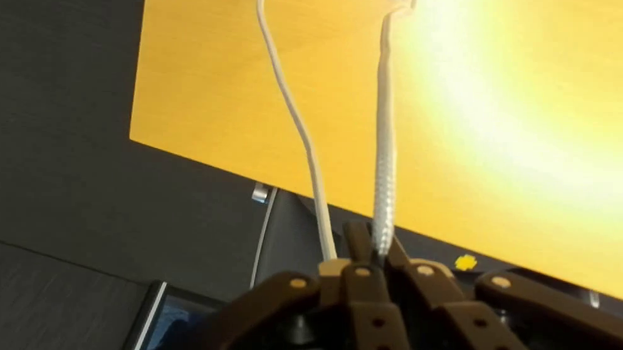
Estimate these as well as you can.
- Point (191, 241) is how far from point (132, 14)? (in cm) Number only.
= 106.8
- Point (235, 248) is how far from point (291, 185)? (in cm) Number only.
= 162.4
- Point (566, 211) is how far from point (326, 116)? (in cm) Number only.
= 33.8
